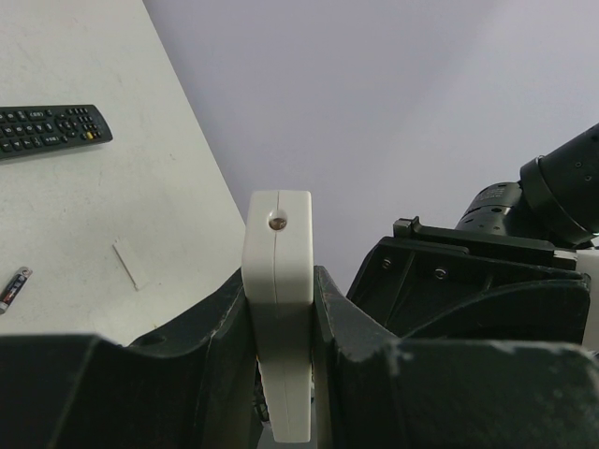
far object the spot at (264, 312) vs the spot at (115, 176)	The spot at (115, 176).
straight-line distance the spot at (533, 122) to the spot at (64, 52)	799 millimeters.
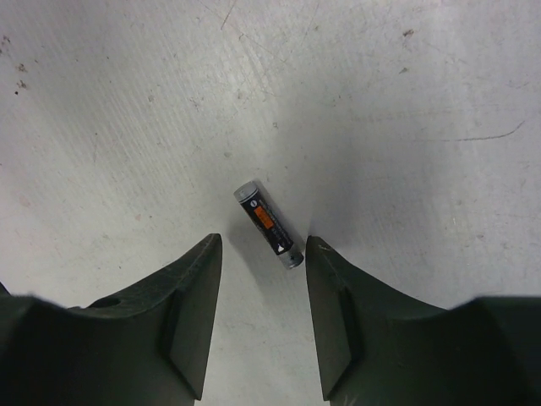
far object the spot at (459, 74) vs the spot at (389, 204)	The spot at (389, 204).
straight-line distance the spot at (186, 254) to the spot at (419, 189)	91 millimeters.
